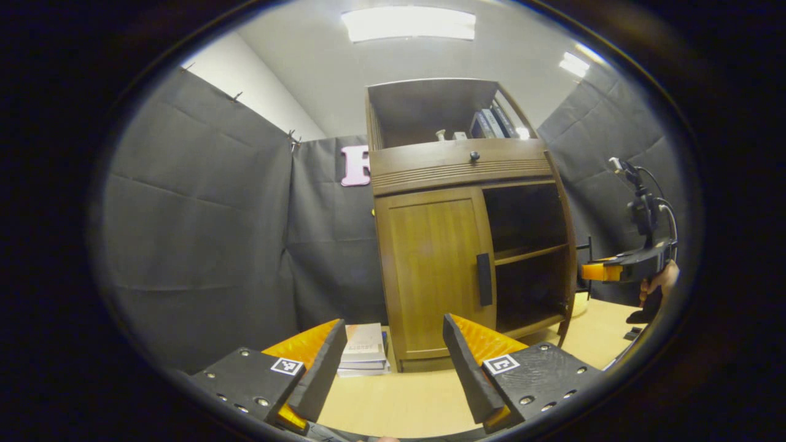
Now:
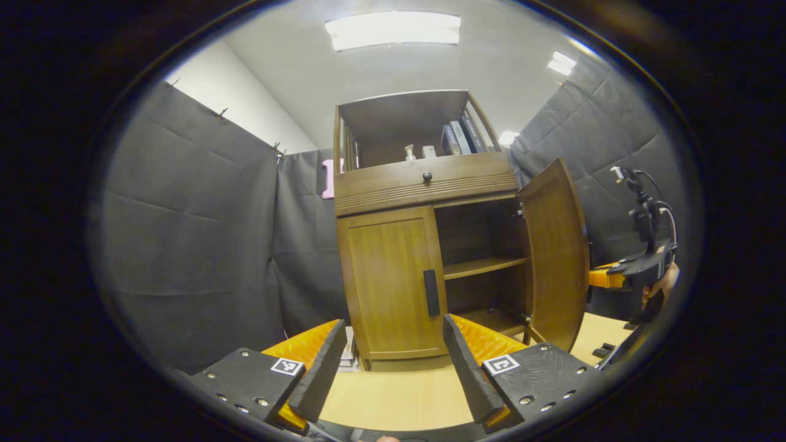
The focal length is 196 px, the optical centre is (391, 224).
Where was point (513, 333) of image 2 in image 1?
[546, 324]
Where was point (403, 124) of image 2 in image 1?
[430, 110]
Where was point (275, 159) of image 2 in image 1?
[290, 146]
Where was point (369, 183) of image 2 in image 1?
[411, 160]
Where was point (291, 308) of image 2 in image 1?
[307, 304]
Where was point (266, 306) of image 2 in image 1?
[278, 301]
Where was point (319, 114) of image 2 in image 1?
[332, 107]
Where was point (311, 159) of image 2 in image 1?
[329, 146]
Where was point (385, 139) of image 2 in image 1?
[410, 126]
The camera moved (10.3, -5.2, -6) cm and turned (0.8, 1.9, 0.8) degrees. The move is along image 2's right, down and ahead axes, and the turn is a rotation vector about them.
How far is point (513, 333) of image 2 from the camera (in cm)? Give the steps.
Same point in image 1: (546, 324)
Lens distortion: too large to triangulate
Depth by eye ≈ 46.7 cm
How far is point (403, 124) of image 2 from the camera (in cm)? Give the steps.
Same point in image 1: (430, 110)
Lens distortion: too large to triangulate
Depth by eye ≈ 90.1 cm
